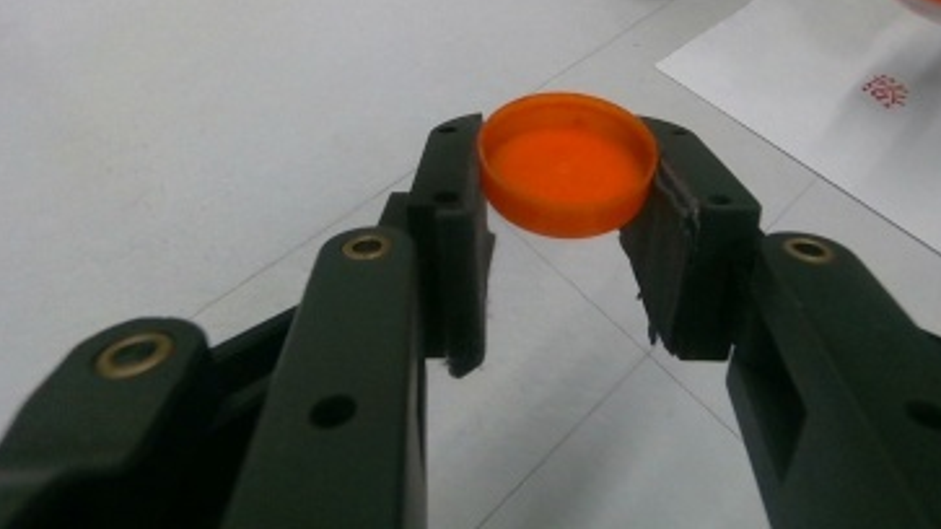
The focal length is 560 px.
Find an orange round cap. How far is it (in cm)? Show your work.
Pixel: (569, 154)
Endpoints: (480, 165), (654, 165)
Apparent span = 654 − 480 = 174 px
True span ≈ 2.6 cm
Distance = focal length × true span / apparent span = 560 × 2.6 / 174 = 8.4 cm
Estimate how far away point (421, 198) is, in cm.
7.7
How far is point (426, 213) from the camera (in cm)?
7.5
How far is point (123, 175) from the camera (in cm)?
18.2
